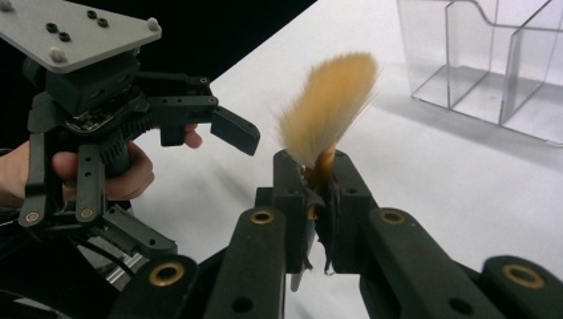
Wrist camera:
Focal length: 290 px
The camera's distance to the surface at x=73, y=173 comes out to 6.3 in.
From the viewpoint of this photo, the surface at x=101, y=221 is 5.8 in away.
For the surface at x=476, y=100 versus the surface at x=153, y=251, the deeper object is the surface at x=476, y=100.
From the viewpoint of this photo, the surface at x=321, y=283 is 8.2 in away.
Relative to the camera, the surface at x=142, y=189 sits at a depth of 9.3 in.
